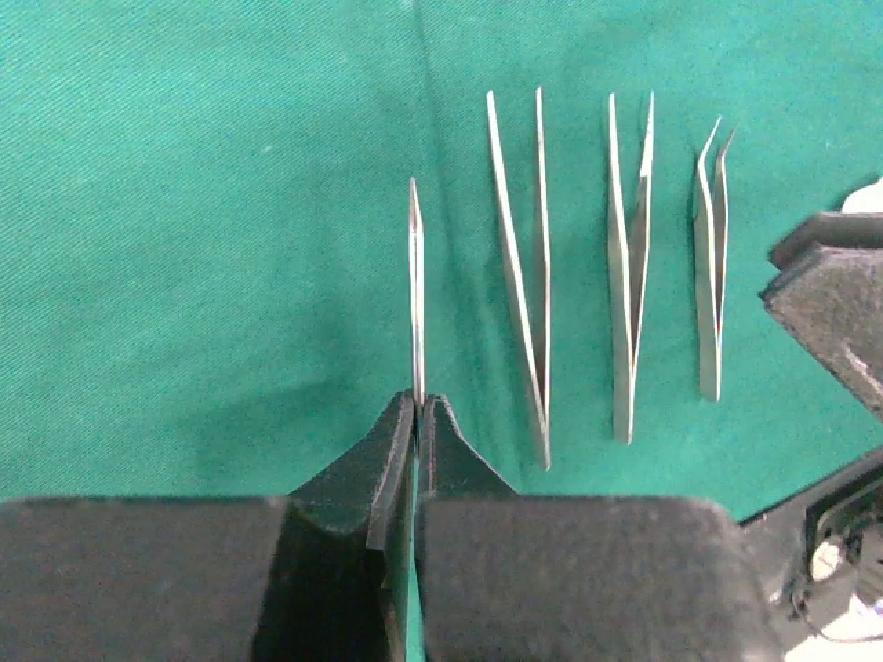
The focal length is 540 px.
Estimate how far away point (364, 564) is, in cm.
5.3
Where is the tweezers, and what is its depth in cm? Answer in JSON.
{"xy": [627, 244], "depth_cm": 20.2}
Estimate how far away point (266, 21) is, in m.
0.133
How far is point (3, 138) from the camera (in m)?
0.119
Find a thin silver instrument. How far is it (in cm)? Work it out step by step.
Position in the image: (712, 217)
Edges: (702, 396), (717, 119)
Span in the image = √((717 − 702)² + (396 − 119)²) = 277 px
Real span ≈ 11.6 cm
Depth = focal length × real span ÷ span in the image = 540 × 11.6 ÷ 277 = 22.6 cm
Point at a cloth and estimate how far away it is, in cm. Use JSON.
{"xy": [210, 159], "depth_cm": 13.6}
